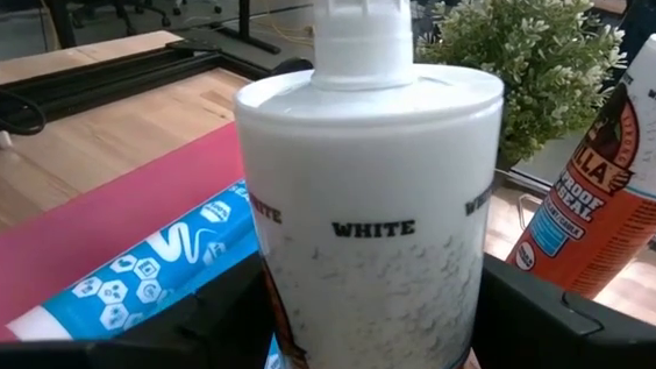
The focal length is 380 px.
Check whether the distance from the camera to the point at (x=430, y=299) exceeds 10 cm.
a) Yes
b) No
b)
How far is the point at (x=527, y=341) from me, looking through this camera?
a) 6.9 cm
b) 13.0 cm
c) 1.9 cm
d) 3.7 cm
a)
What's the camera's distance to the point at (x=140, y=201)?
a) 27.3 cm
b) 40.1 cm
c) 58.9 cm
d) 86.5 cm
a)
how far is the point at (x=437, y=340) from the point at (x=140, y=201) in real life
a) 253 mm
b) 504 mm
a)
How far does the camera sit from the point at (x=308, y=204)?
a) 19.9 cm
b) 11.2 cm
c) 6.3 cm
c)
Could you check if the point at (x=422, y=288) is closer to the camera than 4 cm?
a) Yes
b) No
b)
